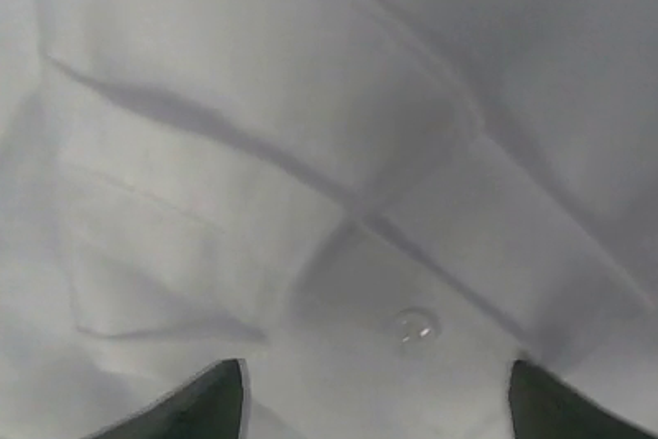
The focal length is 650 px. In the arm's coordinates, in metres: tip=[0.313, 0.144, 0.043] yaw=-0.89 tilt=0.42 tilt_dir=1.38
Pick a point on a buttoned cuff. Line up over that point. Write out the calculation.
Buttoned cuff: at (415, 329)
Going straight down, the gripper lands at: (399, 319)
Gap right in the image ≈ 0.004 m
Gap up in the image ≈ -0.003 m
Image right, in the arm's axes = (cos(yaw), sin(yaw)) = (cos(-0.89), sin(-0.89)) = (0.629, -0.777)
Image up, in the arm's axes = (-sin(yaw), cos(yaw)) = (0.777, 0.629)
Move = gap right × image right + gap up × image up = 0.004 × (0.629, -0.777) + (-0.003) × (0.777, 0.629) = (0.000, -0.005) m
Goal = tip + move = (0.313, 0.144) + (0.000, -0.005) = (0.313, 0.139) m
Length of the move = √(0.000² + (-0.005)²) = 0.005 m
Lined up already (within 0.02 m)? 0.005 < 0.02, so yes
